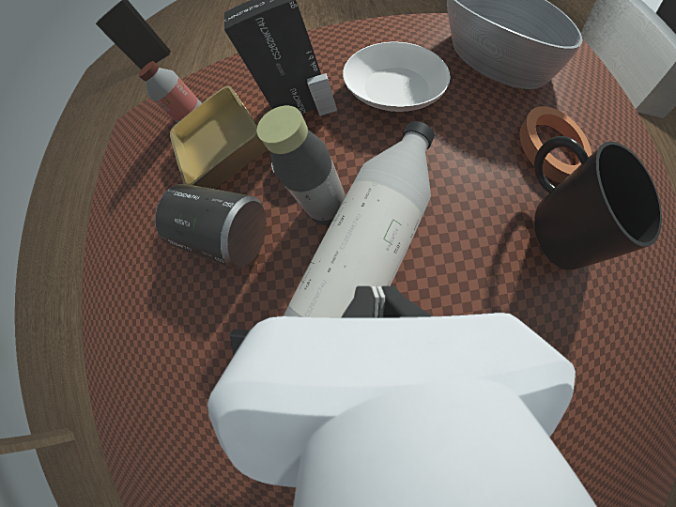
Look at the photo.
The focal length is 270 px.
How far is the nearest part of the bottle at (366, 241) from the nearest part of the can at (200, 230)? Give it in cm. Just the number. 6.6
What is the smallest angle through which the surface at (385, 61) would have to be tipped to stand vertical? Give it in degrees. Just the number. 49
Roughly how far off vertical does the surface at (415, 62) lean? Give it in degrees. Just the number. 47
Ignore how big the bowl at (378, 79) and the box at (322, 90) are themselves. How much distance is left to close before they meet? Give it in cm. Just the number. 1.9
